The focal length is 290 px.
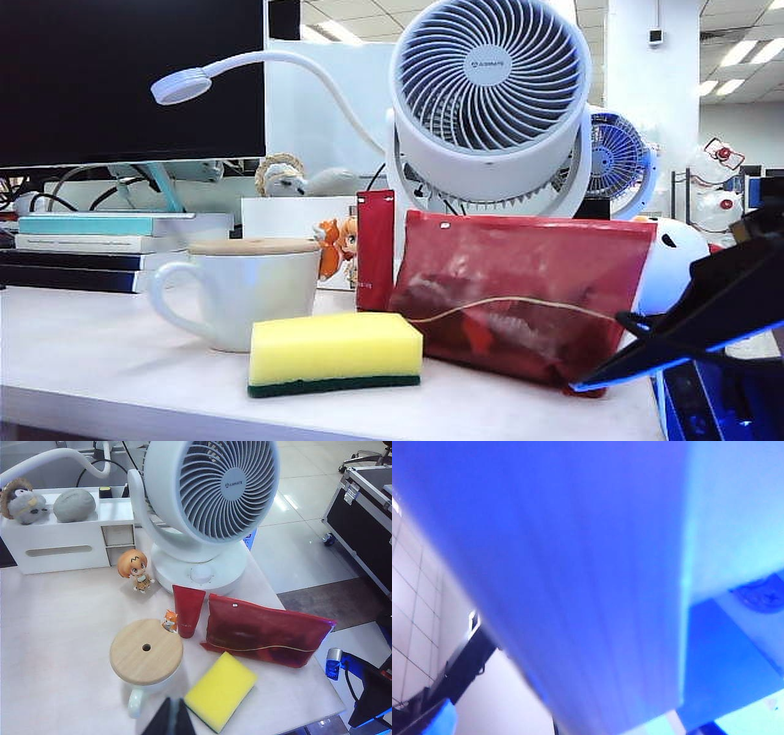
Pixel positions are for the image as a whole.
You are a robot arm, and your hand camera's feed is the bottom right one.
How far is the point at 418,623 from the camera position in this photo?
4.00m

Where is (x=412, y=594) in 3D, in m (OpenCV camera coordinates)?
(-2.388, 0.079, 4.112)

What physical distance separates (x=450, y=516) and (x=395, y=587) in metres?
4.45

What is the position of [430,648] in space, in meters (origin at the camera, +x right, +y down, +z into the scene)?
(-2.134, 0.819, 4.084)

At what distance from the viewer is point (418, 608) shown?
411.5cm

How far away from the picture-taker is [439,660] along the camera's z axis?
4152mm

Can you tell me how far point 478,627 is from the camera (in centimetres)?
47.9

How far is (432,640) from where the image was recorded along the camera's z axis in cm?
417.1

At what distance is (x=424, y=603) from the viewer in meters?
4.28

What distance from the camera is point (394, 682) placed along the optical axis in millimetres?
3222

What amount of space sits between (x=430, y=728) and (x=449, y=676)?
0.51 meters

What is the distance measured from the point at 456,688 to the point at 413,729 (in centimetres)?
51.9

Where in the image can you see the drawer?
[577, 561]

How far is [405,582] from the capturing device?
4021 millimetres
